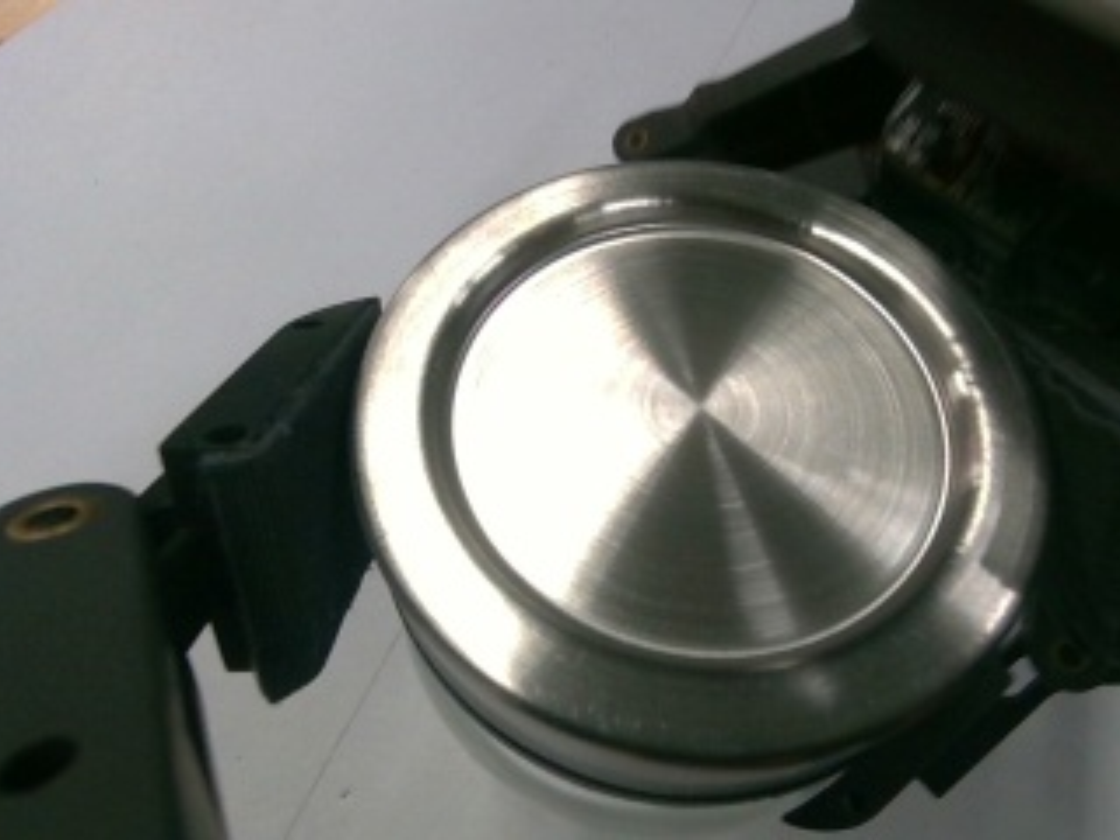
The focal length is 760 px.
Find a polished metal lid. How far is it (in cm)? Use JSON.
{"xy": [698, 446], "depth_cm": 7.8}
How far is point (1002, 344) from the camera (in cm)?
8.6
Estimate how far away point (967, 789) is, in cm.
20.1
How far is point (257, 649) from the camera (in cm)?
7.5
